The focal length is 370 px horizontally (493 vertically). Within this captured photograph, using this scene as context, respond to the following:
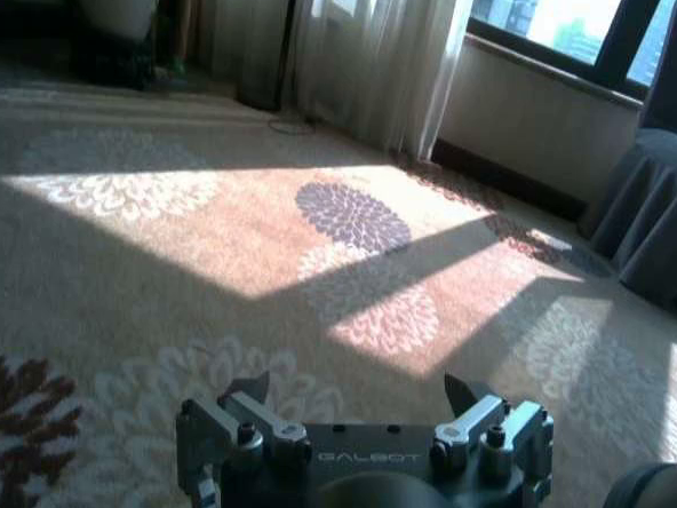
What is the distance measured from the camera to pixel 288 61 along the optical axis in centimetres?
177.0

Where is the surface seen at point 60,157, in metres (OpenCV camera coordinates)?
(-0.658, -0.171, 0.872)

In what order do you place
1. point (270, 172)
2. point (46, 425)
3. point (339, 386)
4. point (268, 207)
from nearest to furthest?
point (46, 425), point (339, 386), point (268, 207), point (270, 172)

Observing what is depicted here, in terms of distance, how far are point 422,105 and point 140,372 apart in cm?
156.0

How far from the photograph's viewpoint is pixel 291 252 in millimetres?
858

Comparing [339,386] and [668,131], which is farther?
[668,131]

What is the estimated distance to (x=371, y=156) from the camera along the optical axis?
5.442 feet

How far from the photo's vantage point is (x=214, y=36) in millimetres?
1898

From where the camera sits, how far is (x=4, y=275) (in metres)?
0.569

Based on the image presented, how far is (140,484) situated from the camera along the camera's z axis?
1.336ft

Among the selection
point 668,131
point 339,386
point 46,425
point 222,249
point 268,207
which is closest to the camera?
point 46,425

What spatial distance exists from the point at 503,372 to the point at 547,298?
17.20 inches

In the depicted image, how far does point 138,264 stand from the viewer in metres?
0.675

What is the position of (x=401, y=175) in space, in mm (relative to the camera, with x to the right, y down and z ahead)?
(268, -249, 1571)

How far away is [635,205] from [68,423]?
6.040ft

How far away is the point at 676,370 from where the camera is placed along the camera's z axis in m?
0.978

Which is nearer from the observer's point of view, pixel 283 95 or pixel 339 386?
pixel 339 386

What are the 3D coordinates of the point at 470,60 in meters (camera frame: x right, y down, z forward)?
(0.626, -0.691, 1.761)

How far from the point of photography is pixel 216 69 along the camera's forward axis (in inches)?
76.51

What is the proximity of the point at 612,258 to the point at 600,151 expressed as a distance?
0.452 m

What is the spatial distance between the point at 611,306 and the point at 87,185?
148.5 centimetres

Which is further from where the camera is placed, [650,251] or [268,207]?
[650,251]

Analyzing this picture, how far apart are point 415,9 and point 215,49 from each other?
101.4cm
